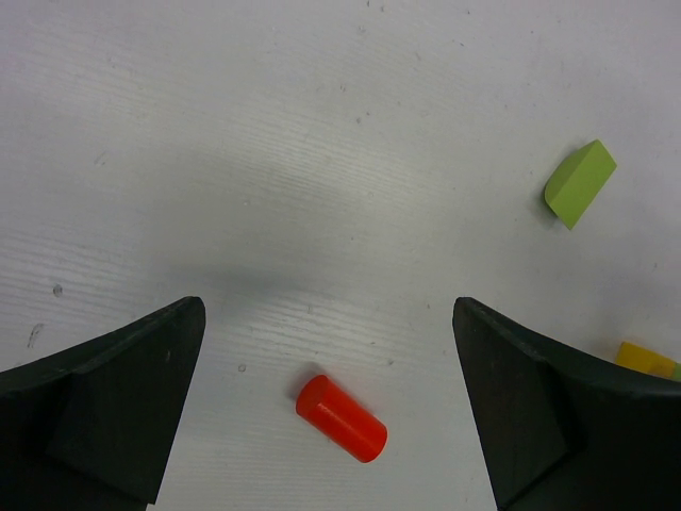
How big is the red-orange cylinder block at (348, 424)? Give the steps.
Real size: about 5.4 cm
Edge pixels: (304, 387), (380, 452)
Size in pixels = sqrt((380 - 304)^2 + (452 - 387)^2) = 100 px
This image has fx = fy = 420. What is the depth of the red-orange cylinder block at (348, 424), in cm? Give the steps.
Distance from the camera = focal length * real size / size in pixels = 420 * 5.4 / 100 = 22.7 cm
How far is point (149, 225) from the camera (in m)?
0.191
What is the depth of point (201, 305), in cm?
14.8
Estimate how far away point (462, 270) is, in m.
0.250
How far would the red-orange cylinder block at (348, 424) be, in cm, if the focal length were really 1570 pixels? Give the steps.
Distance from the camera = focal length * real size / size in pixels = 1570 * 5.4 / 100 = 84.8 cm
